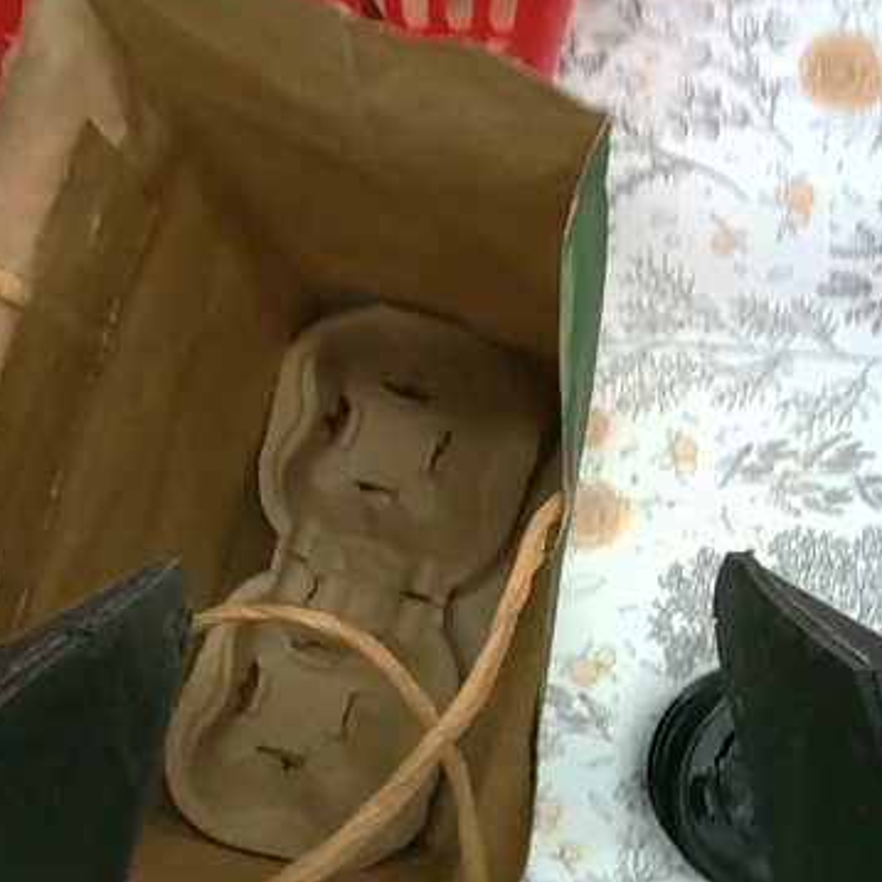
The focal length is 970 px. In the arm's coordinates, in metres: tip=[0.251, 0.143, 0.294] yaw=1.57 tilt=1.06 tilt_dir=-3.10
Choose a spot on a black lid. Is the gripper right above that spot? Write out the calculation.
Black lid: pixel (695, 777)
Going straight down, the gripper lands at: (506, 622)
Gap right in the picture: about 0.075 m
Gap up in the picture: about -0.060 m
Picture right, in the arm's axes = (cos(yaw), sin(yaw)) = (cos(1.57), sin(1.57)) = (0.001, 1.000)
Picture up, in the arm's axes = (-sin(yaw), cos(yaw)) = (-1.000, 0.001)
Move = gap right * picture right + gap up * picture up = 0.075 * (0.001, 1.000) + (-0.060) * (-1.000, 0.001) = (0.060, 0.075) m
New position = tip + move = (0.251, 0.143) + (0.060, 0.075) = (0.311, 0.218) m
Length of the move = sqrt(0.060^2 + 0.075^2) = 0.096 m
Lined up (within 0.02 m)? 0.096 >= 0.02, so no
